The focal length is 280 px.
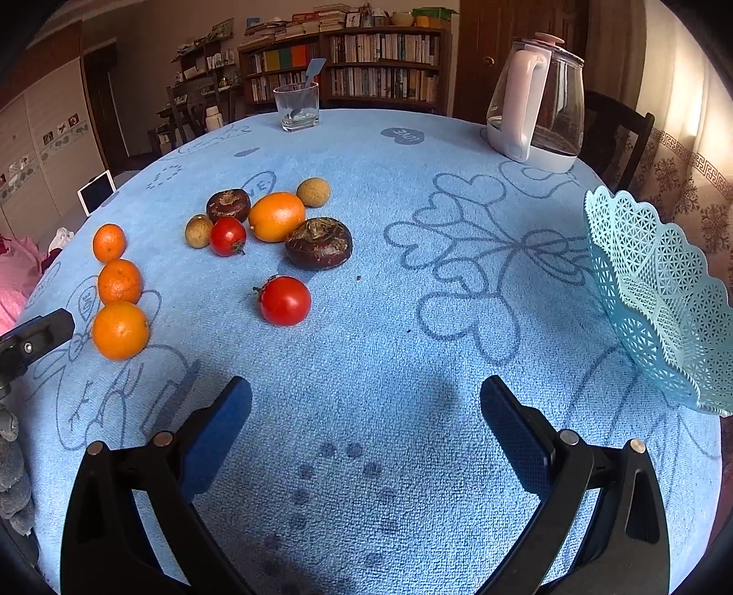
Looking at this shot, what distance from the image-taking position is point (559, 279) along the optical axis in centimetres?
16.9

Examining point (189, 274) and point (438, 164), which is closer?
point (189, 274)

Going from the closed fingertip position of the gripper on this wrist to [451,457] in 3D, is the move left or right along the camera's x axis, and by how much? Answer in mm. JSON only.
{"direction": "right", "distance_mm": 37}

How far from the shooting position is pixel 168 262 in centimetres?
19.0

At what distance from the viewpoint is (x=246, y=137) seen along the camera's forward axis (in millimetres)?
378

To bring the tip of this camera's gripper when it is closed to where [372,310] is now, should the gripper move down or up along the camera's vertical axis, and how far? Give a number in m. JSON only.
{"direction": "up", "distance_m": 0.031}

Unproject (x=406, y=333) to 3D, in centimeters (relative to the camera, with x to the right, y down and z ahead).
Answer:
(2.2, 1.8, 14.5)

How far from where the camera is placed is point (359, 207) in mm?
222

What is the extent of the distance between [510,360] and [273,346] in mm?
126

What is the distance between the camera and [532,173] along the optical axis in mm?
276

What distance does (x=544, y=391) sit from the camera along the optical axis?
0.389 ft

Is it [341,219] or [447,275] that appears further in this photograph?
[341,219]

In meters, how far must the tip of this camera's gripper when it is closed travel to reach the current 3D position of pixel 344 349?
0.019

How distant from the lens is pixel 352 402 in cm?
12.2

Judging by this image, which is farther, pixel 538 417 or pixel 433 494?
pixel 433 494

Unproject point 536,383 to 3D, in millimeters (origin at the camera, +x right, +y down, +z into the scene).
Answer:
(90, 43, 122)

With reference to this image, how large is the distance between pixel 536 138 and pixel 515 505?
1.272 ft

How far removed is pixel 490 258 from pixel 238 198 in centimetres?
20.5

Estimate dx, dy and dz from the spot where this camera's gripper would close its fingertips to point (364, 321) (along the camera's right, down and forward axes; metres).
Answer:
(0.000, -0.025, 0.022)

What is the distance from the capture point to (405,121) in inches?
15.25

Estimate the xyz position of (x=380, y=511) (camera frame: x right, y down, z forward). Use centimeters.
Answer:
(0.7, 8.6, 9.0)

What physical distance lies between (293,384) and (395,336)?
57 millimetres

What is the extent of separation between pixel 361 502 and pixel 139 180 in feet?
1.583

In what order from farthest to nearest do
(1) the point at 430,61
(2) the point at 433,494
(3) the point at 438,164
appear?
(1) the point at 430,61 → (3) the point at 438,164 → (2) the point at 433,494

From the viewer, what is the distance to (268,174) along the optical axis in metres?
0.269

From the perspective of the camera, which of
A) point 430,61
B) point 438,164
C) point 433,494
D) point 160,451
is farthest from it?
point 430,61

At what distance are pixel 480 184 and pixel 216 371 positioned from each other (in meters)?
0.272
